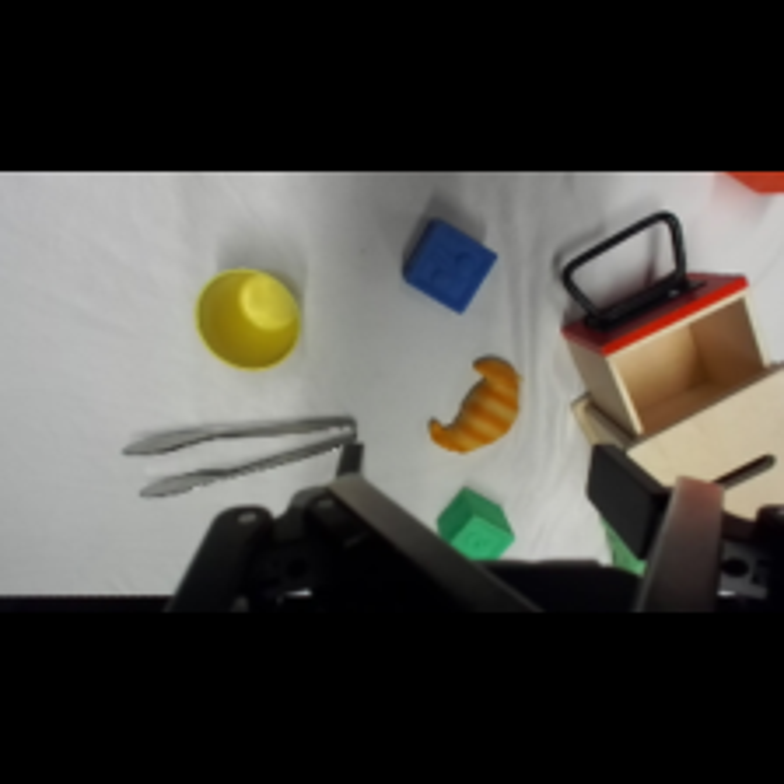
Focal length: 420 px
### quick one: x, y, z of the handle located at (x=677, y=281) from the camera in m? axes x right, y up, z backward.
0.246, 0.101, -0.368

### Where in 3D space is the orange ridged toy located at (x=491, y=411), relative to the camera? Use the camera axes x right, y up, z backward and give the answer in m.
0.100, -0.014, -0.429

